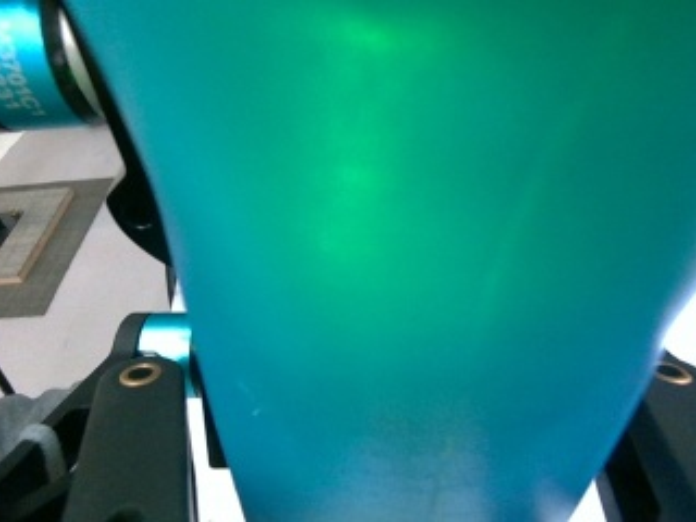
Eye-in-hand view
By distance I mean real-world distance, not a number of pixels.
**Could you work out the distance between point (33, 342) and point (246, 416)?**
around 163.7cm

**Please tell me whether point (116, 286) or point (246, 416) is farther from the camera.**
point (116, 286)

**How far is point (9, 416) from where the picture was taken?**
around 31.9cm

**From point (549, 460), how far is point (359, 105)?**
around 5.7cm

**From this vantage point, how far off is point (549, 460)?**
around 6.8cm

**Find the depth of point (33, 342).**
around 138.1cm

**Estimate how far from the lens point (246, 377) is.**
around 6.0cm

